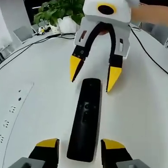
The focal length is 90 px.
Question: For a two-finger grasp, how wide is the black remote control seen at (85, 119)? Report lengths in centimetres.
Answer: About 4.0 centimetres.

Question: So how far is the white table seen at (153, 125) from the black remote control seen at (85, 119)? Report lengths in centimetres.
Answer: About 12.9 centimetres.

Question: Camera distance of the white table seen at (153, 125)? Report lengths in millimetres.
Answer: About 119 millimetres.

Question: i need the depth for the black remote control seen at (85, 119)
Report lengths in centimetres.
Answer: About 13.8 centimetres.

